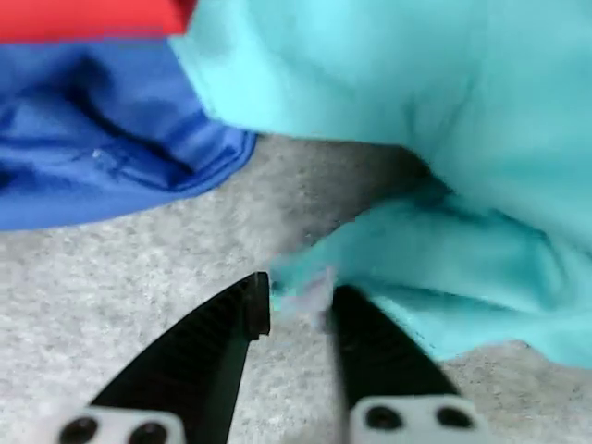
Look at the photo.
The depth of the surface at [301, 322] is 6.1 in.
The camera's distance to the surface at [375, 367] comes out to 3.5 in.
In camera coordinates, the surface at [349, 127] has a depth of 4.0 in.
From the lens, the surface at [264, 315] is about 4.6 in away.
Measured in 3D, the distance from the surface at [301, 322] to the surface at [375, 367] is 2.7 in.
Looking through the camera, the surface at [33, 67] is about 3.5 in away.
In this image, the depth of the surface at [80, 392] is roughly 6.9 in.
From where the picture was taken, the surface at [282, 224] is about 4.9 in away.
